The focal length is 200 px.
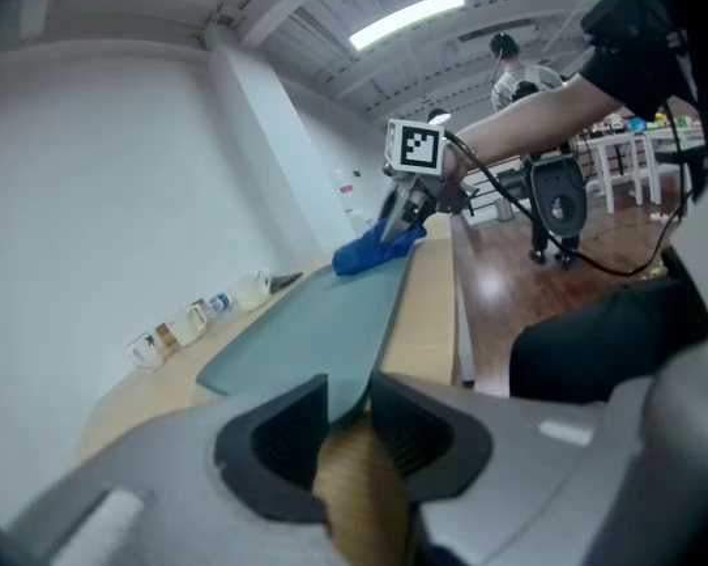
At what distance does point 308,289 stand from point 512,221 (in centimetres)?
296.4

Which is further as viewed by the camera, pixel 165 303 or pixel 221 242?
pixel 221 242

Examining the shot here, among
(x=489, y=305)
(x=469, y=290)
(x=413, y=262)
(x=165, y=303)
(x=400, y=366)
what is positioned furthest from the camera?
(x=469, y=290)

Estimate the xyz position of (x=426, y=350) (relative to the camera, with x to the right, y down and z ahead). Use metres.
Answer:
(0.052, 0.049, 0.134)

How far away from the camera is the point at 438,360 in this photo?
0.126m

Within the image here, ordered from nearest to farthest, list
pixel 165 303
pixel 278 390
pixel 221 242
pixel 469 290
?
pixel 278 390
pixel 165 303
pixel 221 242
pixel 469 290

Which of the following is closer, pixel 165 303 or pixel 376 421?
pixel 376 421

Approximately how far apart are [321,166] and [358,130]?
7.982 ft

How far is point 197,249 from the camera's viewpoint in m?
0.797

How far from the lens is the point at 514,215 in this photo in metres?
2.259

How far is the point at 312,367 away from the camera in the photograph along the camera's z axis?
14.4cm

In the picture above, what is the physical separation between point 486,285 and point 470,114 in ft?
14.259

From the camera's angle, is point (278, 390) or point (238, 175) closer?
point (278, 390)

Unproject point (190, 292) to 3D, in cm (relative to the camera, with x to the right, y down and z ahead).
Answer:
(-76.8, 4.8, 74.3)

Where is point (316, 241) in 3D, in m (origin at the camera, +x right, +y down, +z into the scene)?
(-0.229, -0.261, 1.179)

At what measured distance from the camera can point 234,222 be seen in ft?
3.227

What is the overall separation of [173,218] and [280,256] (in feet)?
2.192

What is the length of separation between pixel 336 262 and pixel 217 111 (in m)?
1.570

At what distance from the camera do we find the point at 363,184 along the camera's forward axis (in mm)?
2659

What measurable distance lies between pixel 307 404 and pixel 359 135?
391.5 centimetres

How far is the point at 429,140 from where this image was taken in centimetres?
20.9

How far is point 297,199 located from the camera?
1097 mm

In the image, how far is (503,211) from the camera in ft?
7.240
